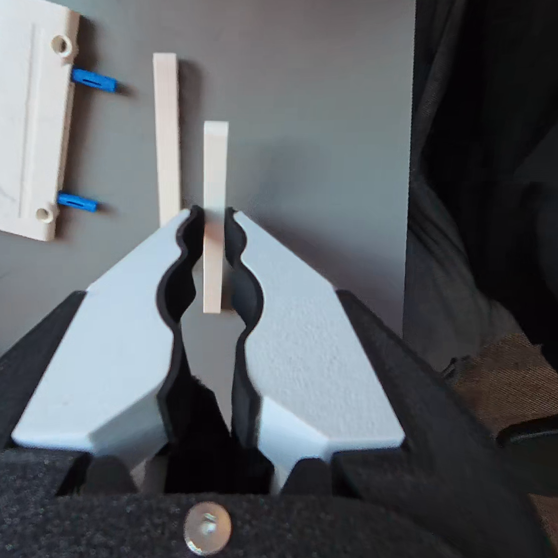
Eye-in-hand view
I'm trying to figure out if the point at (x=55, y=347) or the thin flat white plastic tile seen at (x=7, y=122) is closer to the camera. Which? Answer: The point at (x=55, y=347).
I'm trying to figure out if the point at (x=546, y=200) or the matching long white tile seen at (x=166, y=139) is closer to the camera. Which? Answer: The matching long white tile seen at (x=166, y=139).
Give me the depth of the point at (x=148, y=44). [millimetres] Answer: About 131 millimetres.
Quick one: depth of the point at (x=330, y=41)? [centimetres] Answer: About 14.2 centimetres.
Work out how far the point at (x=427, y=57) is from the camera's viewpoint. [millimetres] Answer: About 254 millimetres.
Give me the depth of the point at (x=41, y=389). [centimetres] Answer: About 6.6 centimetres.
